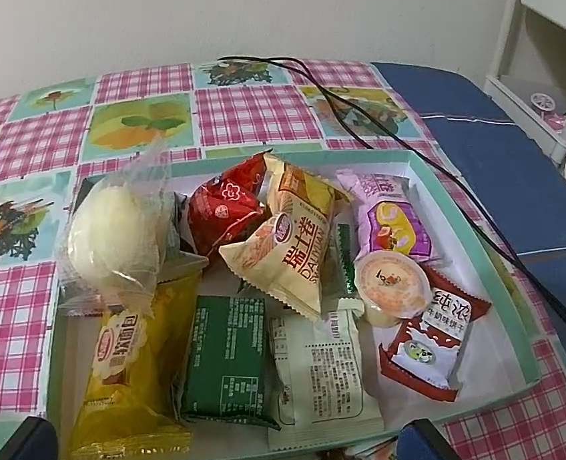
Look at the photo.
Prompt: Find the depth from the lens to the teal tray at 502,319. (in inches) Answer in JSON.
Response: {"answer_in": 10.1}

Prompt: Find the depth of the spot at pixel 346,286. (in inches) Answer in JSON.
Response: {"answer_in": 10.5}

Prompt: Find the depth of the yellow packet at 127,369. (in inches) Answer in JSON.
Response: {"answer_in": 6.8}

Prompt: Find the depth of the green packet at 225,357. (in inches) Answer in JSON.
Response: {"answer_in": 8.3}

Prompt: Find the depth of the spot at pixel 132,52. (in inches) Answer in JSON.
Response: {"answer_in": 20.1}

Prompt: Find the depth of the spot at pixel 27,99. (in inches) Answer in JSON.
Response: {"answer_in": 18.5}

